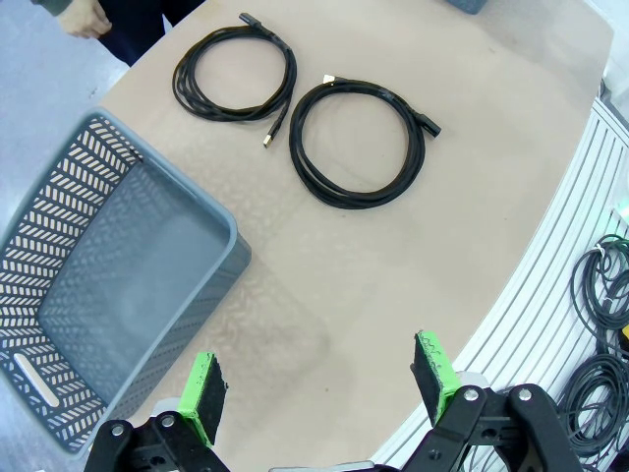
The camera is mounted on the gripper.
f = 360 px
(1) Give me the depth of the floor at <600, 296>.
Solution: Looks like 52.9 cm.
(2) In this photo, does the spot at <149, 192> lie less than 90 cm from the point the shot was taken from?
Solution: Yep
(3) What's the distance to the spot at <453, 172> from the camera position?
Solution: The spot at <453, 172> sits about 41.6 cm away.
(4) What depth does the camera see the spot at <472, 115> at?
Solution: Maybe 42.8 cm.
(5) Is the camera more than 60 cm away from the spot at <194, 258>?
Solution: Nope
